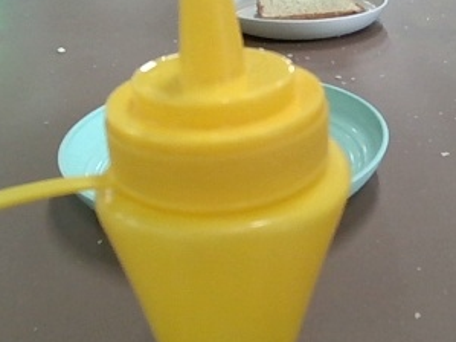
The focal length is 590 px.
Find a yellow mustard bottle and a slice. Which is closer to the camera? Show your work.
Yellow mustard bottle: at (221, 197), depth ≈ 8.5 cm
Slice: at (299, 0), depth ≈ 68.1 cm
Comparison: 8.5 < 68.1
Closer: yellow mustard bottle
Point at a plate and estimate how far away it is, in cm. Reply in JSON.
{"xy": [279, 29], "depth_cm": 60.3}
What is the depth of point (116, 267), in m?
0.292
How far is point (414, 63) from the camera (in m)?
0.552
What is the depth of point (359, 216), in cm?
32.8
